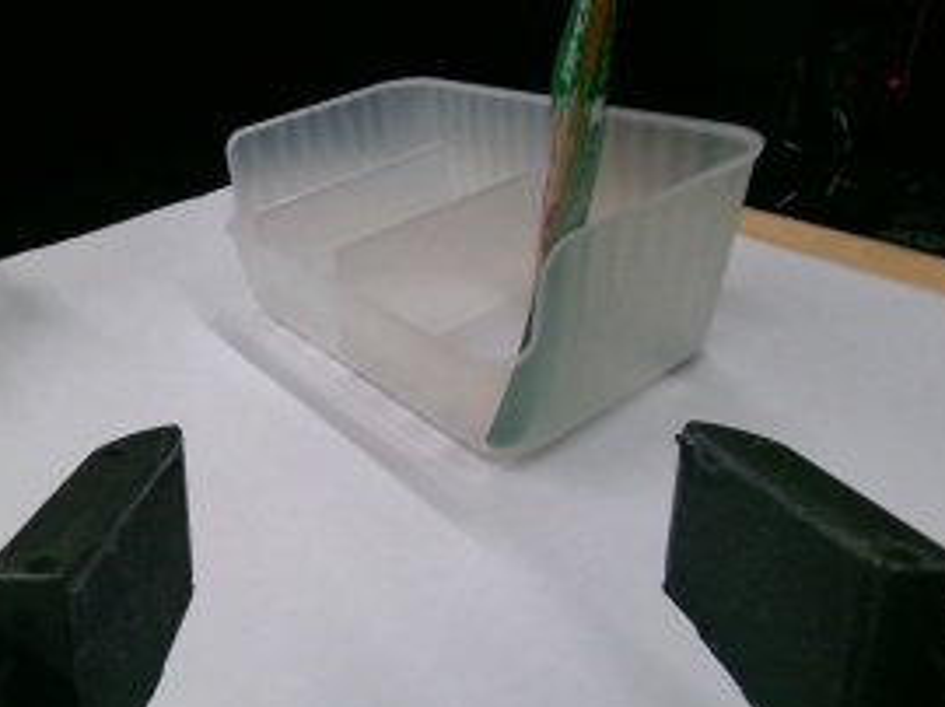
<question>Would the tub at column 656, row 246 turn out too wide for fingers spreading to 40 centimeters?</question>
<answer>No</answer>
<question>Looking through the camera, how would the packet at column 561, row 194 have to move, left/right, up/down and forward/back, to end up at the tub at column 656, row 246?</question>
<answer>4.0 centimeters to the right, then 1.1 centimeters down, then 2.6 centimeters forward</answer>
